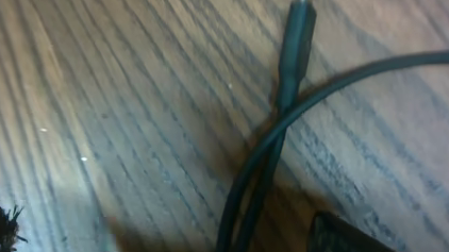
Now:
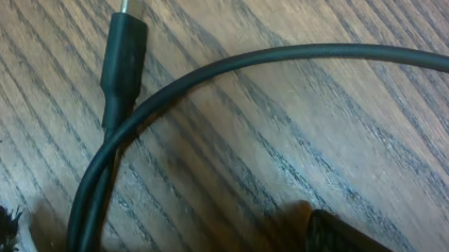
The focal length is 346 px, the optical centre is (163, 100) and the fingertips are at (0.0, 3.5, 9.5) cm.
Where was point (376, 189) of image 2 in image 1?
out of view
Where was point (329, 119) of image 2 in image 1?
[413, 115]
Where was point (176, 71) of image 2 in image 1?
[267, 62]
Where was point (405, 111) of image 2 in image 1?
out of view
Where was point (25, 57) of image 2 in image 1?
[129, 43]
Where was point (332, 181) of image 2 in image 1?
[413, 172]
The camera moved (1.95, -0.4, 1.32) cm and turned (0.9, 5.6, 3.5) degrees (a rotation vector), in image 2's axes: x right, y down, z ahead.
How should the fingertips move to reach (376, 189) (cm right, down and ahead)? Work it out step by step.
Same point in image 1: out of view, so can't triangulate
Depth ≈ 10.0 cm
Right of the camera = (x - centre x) · depth / focal length = (376 - 163) · 10.0 / 346 = 6.2 cm
Down from the camera = (y - centre y) · depth / focal length = (189 - 100) · 10.0 / 346 = 2.6 cm
Offset = (right, down, depth) - fingertips = (6.2, 2.6, 10.0) - (0.0, 3.5, 9.5) = (6.2, -0.9, 0.5) cm
Between the fingers? no
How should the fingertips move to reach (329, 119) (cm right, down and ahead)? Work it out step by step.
Same point in image 1: (413, 115)
Lens distortion: small
Corrected for the turn = (413, 115) rotated by (-0.9, -5.6, -3.5) degrees = (365, 106)
Shift in x = 365 - 329 = 36 px
Pixels from centre = 365 - 163 = 202 px
Depth = (focal length · move right - pixels from centre · move ahead) / shift = (346 · 1.95 - 202 · 1.32) / 36 = (674.7 - 266.64) / 36 = 408.06 / 36 = 11.3 cm
Right of the camera = (x - centre x) · depth / focal length = (329 - 163) · 11.3 / 346 = 5.4 cm
Down from the camera = (y - centre y) · depth / focal length = (119 - 100) · 11.3 / 346 = 0.6 cm
Offset = (right, down, depth) - fingertips = (5.4, 0.6, 11.3) - (0.0, 3.5, 9.5) = (5.4, -2.9, 1.8) cm
Between the fingers? no
